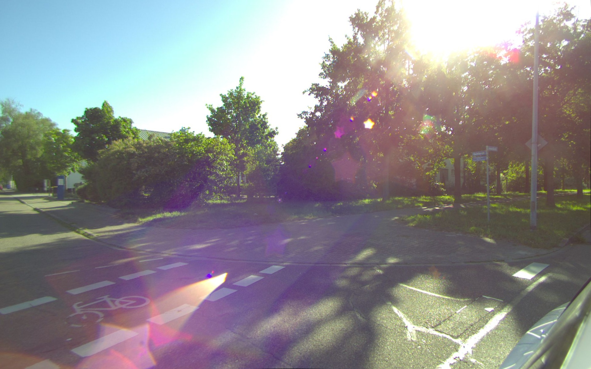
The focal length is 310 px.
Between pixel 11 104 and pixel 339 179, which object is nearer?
pixel 339 179

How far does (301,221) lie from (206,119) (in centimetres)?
1852

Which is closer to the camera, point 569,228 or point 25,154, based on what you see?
point 569,228

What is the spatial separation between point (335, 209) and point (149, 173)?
28.2ft

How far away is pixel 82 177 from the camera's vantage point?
660 inches

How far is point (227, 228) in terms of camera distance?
9.62 meters

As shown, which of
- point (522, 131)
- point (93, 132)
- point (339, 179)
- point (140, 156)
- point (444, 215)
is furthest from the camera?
point (339, 179)

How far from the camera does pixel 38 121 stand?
49.9 m

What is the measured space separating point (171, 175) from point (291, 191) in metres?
8.34

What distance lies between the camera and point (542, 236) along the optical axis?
815 cm

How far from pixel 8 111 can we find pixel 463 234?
66.3 metres

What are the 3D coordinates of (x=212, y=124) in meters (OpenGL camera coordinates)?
(-7.00, 4.83, -26.93)

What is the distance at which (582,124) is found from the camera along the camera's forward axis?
17023 millimetres

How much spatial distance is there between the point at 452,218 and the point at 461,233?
2.81 metres

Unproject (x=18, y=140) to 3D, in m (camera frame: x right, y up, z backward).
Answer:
(-42.14, 6.06, -47.24)

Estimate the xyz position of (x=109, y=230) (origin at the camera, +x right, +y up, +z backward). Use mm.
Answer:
(-5573, -1453, -9365)

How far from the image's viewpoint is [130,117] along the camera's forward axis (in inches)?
861

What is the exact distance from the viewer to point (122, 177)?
44.6ft

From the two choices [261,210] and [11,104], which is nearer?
[261,210]

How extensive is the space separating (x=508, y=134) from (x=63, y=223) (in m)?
22.1

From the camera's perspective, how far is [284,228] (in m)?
9.56

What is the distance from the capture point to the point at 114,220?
38.2 feet

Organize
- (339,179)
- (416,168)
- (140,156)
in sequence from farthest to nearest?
(416,168), (339,179), (140,156)
